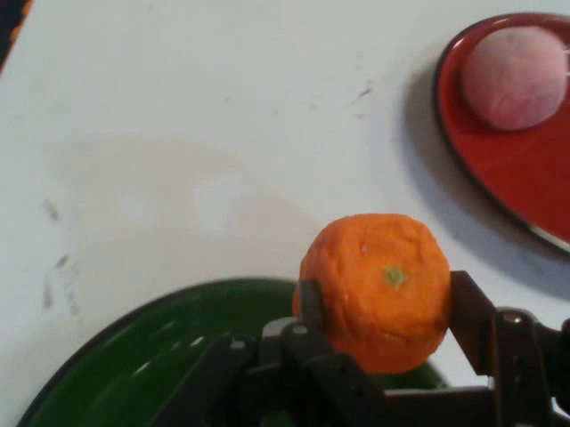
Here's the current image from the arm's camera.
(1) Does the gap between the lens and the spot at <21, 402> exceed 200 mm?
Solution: Yes.
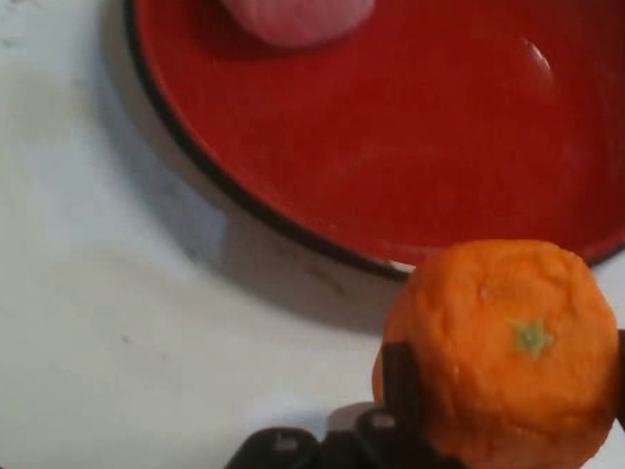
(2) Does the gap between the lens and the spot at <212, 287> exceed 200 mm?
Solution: Yes.
